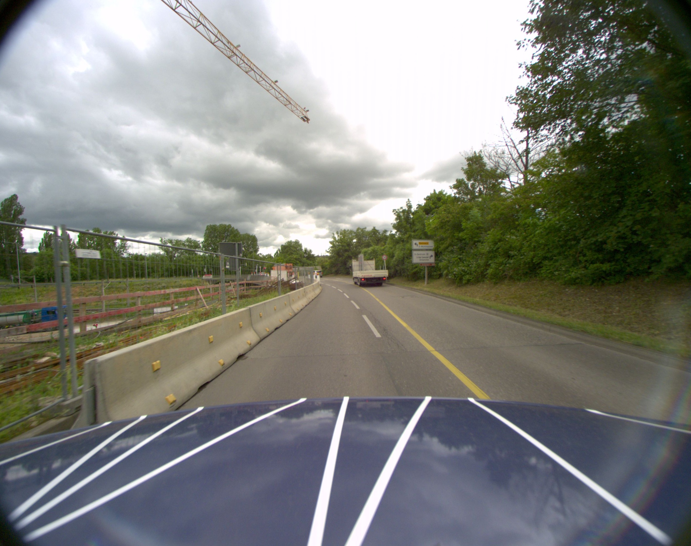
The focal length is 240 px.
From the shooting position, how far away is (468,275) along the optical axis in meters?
14.0

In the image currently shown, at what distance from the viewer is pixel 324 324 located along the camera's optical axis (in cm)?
798

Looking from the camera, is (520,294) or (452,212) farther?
(452,212)

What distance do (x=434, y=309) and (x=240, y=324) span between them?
7.33 metres

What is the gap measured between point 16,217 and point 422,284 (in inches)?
5113

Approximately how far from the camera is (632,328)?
5.33 meters

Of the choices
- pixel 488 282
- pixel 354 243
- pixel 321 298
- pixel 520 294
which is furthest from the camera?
pixel 354 243

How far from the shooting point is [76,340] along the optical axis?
29.2m

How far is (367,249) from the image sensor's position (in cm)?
3888

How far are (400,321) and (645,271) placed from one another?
6198mm

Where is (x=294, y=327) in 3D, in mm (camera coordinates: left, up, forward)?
(1683, -1652, 7742)

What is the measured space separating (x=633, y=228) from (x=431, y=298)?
7945 millimetres

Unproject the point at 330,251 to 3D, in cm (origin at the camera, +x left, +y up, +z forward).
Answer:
(388, 584, 5773)

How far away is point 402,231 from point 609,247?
76.8 ft

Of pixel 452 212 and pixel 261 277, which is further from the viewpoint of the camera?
pixel 261 277

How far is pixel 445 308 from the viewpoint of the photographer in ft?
32.7

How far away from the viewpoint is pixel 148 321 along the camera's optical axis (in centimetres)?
916

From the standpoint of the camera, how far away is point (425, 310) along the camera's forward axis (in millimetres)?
9729

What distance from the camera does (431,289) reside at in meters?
16.1

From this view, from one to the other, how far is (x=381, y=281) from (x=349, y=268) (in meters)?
27.6

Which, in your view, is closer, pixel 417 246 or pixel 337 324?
pixel 337 324

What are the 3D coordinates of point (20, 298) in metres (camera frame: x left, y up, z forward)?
(64.51, -4.52, 48.04)

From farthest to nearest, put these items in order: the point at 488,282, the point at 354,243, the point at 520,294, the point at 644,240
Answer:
1. the point at 354,243
2. the point at 488,282
3. the point at 520,294
4. the point at 644,240
